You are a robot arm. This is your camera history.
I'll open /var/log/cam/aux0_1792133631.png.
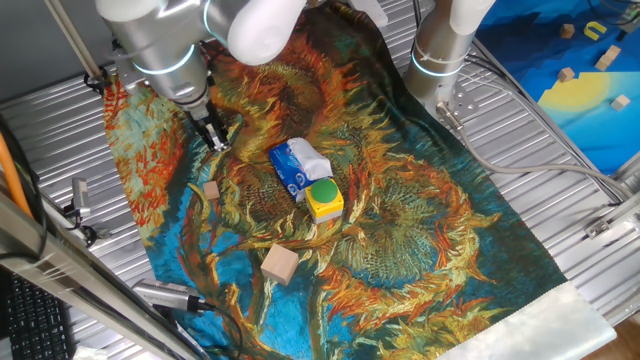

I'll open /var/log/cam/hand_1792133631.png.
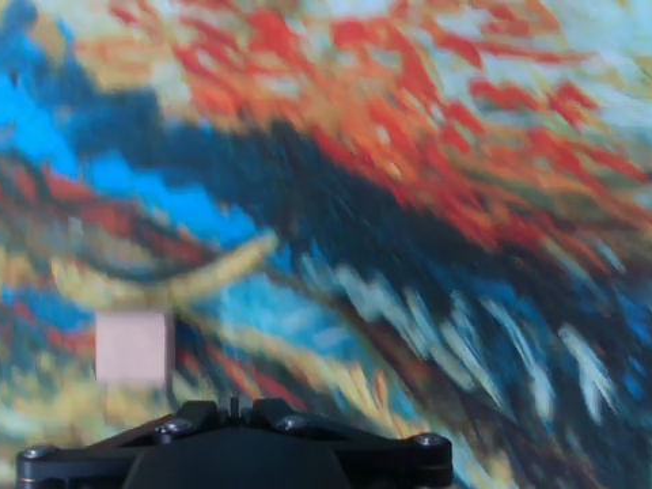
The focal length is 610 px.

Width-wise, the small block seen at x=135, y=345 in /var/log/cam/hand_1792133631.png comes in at 1.3 in.
